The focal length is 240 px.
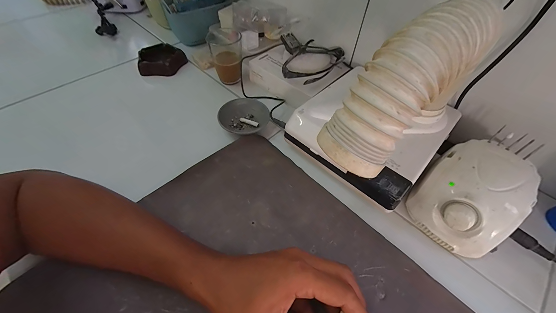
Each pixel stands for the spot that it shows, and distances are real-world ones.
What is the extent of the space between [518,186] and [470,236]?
0.079 meters

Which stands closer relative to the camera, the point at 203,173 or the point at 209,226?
the point at 209,226

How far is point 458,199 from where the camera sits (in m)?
0.276

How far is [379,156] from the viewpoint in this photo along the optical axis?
0.185 meters

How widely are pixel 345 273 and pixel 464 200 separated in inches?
6.53

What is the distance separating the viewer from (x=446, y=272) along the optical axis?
284 mm

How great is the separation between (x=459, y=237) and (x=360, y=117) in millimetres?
221

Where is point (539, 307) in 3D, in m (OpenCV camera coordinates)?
(0.298, 0.172, 0.267)

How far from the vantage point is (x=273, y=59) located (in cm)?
48.9

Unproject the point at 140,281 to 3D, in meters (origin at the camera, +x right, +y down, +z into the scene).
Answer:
(-0.157, 0.143, 0.269)

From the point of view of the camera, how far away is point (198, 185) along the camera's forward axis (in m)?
0.350

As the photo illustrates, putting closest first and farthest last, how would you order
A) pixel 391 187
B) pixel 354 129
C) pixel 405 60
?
pixel 405 60 < pixel 354 129 < pixel 391 187

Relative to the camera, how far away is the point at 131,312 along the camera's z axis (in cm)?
25.5

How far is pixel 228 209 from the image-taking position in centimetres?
32.7

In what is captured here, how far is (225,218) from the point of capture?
0.320 metres

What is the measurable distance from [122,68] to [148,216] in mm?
477

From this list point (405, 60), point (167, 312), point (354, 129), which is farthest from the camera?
point (167, 312)

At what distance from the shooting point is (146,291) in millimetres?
266

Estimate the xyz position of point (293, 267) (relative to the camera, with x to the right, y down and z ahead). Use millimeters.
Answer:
(14, 100, 214)

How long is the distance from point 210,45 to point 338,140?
0.377 m

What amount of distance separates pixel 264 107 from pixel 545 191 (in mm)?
440

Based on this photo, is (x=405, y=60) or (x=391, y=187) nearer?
(x=405, y=60)

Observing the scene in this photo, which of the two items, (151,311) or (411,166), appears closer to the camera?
(151,311)
